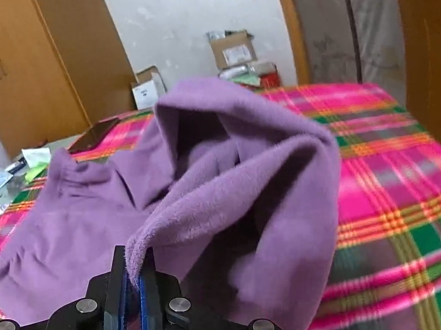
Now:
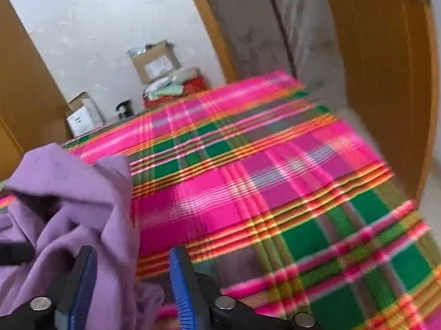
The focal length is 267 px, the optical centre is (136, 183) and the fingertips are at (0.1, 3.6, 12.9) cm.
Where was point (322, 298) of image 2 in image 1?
out of view
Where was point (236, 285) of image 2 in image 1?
[382, 271]
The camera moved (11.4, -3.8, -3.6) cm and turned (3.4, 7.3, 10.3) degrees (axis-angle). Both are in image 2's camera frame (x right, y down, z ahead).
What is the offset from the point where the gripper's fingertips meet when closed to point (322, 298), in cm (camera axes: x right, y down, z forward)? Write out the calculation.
Match in image 1: out of view, so can't triangulate
Depth ≈ 14.9 cm
Right of the camera ≈ 13.9 cm
Down from the camera ≈ 8.6 cm
Offset = (right, down, depth) - fingertips = (13.9, 8.6, 14.9) - (0.1, 3.6, 12.9) = (13.8, 5.0, 2.0) cm
Would closing now pinch that exact spot? no
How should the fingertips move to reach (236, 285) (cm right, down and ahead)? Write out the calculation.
Match in image 1: (382, 271)
Lens distortion: too large to triangulate
Depth ≈ 19.9 cm
Right of the camera ≈ 8.3 cm
Down from the camera ≈ 8.5 cm
Offset = (right, down, depth) - fingertips = (8.3, 8.5, 19.9) - (0.1, 3.6, 12.9) = (8.2, 4.9, 7.0) cm
Would closing now pinch that exact spot? no
